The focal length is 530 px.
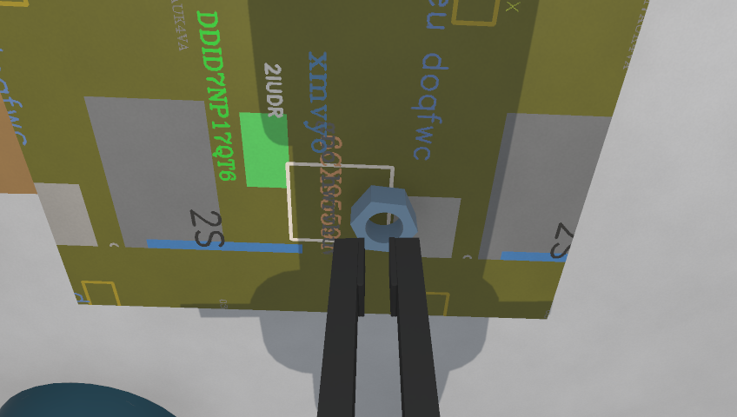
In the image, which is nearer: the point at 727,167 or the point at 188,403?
the point at 727,167

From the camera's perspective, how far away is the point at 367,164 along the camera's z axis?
17.1 centimetres

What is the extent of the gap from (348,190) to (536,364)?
0.140m

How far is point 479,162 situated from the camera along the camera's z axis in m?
0.171

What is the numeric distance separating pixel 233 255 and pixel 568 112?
0.404ft

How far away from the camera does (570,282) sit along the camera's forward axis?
8.79 inches

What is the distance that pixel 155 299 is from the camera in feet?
0.673

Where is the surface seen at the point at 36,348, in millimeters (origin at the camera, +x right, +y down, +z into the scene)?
(-154, 65, 248)

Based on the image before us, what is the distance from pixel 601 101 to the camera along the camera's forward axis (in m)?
0.159

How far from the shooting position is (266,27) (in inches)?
5.79

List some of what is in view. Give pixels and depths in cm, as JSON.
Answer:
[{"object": "book", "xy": [299, 129], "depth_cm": 16.4}, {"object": "nut", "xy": [382, 203], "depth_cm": 16.7}]

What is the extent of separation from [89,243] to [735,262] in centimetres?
25.1

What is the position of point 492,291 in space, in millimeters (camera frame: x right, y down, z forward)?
(47, 32, 202)

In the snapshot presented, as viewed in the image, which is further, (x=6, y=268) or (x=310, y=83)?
(x=6, y=268)

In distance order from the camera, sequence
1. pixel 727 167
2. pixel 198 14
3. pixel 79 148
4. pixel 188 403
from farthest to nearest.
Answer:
pixel 188 403
pixel 727 167
pixel 79 148
pixel 198 14

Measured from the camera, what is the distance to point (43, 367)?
255 mm

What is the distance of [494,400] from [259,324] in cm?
12.4

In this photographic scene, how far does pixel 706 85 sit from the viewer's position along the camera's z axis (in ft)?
0.572
